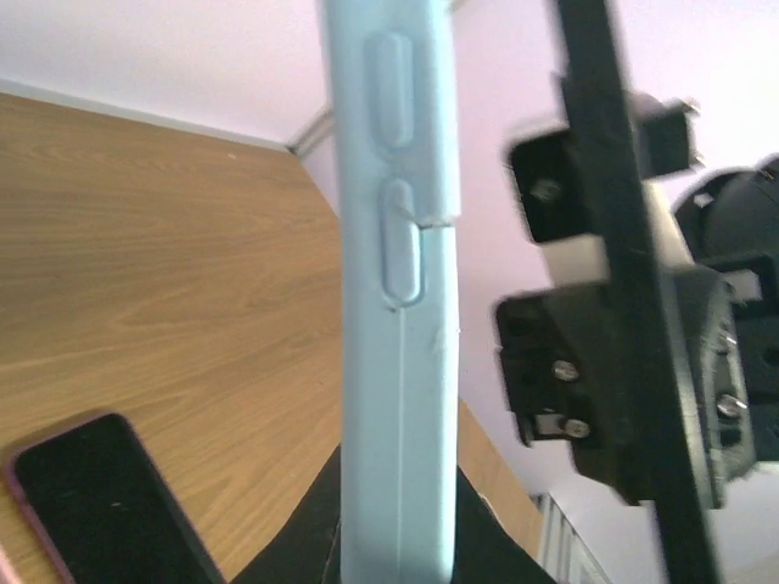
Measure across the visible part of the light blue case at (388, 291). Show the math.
Real size ≈ 1.5 cm
Edges: (344, 293), (457, 290)
Size in the image = √((457 − 344)² + (293 − 290)²) = 113 px
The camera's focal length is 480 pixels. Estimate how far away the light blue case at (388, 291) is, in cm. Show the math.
Depth = focal length × real size ÷ size in the image = 480 × 1.5 ÷ 113 = 6.4 cm
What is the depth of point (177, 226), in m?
0.465
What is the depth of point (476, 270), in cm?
76.5
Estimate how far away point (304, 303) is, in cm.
56.2
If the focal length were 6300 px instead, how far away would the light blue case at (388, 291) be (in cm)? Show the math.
Depth = focal length × real size ÷ size in the image = 6300 × 1.5 ÷ 113 = 83.6 cm
